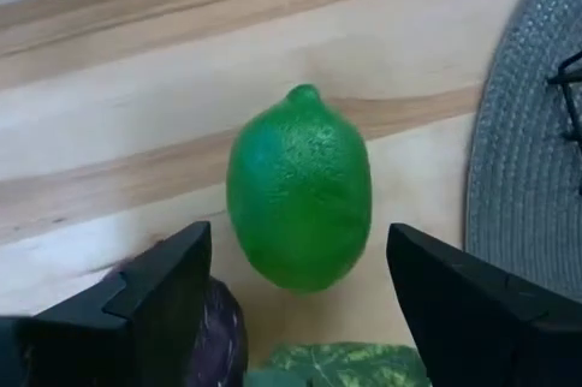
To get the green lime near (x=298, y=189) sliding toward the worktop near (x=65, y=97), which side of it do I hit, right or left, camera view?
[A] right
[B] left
[A] right
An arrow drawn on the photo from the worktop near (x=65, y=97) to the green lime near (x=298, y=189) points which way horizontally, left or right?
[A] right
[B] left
[A] right
